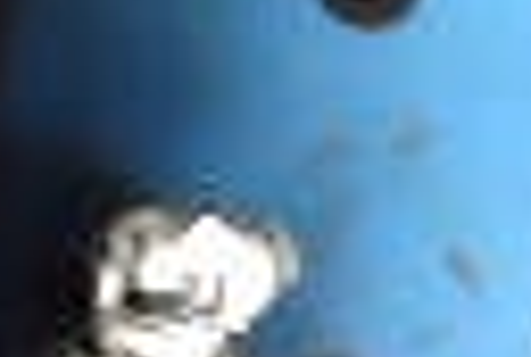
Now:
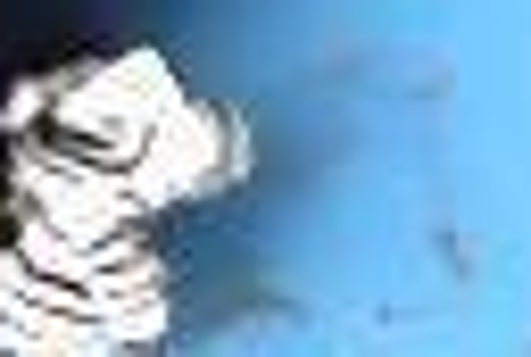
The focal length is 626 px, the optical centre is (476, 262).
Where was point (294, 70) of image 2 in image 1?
[293, 162]
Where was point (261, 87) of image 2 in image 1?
[270, 186]
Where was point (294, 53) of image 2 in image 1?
[289, 147]
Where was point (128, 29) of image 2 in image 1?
[143, 172]
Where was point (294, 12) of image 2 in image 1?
[277, 109]
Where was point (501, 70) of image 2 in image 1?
[465, 105]
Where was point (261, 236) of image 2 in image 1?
[303, 311]
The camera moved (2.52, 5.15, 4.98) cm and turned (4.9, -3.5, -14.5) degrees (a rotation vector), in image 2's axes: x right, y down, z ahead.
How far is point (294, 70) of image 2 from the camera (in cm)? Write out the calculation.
Match in image 1: (293, 162)
Lens distortion: too large to triangulate
Estimated depth ≈ 31.8 cm
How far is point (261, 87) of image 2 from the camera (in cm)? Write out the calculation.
Match in image 1: (270, 186)
Lens distortion: too large to triangulate
Estimated depth ≈ 31.2 cm
